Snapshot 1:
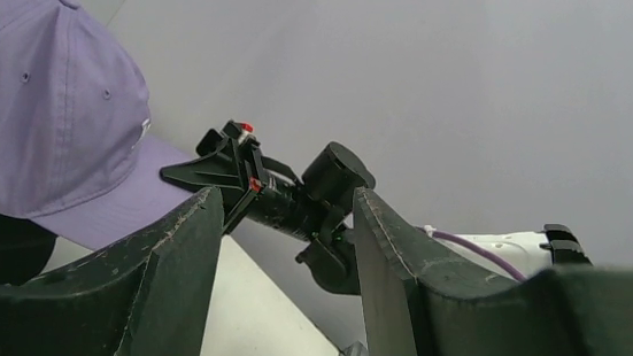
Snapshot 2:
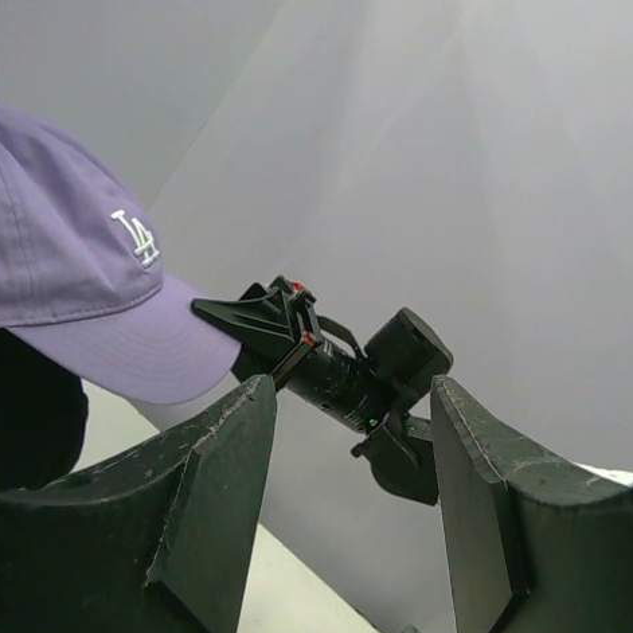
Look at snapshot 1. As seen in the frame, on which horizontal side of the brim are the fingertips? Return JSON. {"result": "right"}
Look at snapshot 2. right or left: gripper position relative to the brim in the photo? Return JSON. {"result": "right"}
